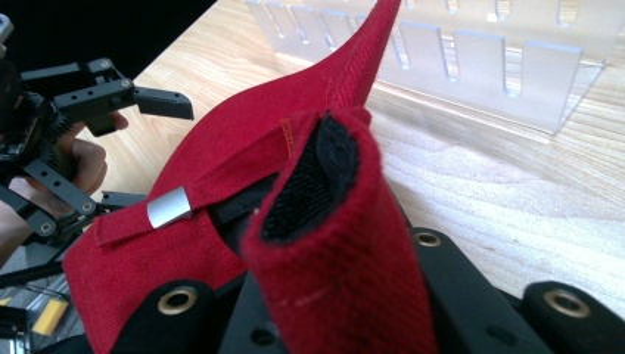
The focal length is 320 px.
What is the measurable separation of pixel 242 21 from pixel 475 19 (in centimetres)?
31.9

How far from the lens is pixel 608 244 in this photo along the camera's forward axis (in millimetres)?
162

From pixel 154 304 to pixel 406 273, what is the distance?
0.053m

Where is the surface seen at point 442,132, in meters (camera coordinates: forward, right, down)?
(0.233, 0.095, -0.033)

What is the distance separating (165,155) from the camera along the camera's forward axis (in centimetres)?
35.6

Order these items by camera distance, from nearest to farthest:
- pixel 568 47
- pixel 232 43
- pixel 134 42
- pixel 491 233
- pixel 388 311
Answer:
pixel 388 311, pixel 568 47, pixel 491 233, pixel 232 43, pixel 134 42

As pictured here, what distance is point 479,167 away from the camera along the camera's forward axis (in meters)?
0.209

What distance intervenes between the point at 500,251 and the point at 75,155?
0.284m

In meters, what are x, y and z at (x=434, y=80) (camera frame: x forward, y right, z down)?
(0.234, 0.089, -0.070)

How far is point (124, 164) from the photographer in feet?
1.245

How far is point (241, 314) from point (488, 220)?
6.88 inches

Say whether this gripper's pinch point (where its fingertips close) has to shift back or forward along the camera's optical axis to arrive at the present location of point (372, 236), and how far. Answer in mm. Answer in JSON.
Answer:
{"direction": "back", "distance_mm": 52}

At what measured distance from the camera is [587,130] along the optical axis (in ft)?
0.637

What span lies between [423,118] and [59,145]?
253 millimetres

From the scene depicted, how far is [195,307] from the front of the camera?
0.066m

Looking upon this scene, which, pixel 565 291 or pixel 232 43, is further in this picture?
pixel 232 43

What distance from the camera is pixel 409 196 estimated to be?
0.716ft

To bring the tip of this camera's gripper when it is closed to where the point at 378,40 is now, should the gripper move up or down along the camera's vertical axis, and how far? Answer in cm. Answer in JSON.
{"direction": "up", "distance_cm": 6.0}

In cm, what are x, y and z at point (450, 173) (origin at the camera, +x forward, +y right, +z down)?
(21.5, 9.3, -0.2)

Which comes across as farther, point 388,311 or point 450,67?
point 450,67

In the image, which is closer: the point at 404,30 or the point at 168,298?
the point at 168,298

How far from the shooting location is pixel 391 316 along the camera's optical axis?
0.060m

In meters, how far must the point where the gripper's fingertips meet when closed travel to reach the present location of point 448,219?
0.119

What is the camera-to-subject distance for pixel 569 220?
174 millimetres

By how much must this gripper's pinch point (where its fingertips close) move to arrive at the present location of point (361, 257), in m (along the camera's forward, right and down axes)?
(-0.054, 0.000, 0.008)

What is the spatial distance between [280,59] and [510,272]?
0.992 ft

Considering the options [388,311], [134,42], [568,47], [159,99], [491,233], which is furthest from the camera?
[134,42]
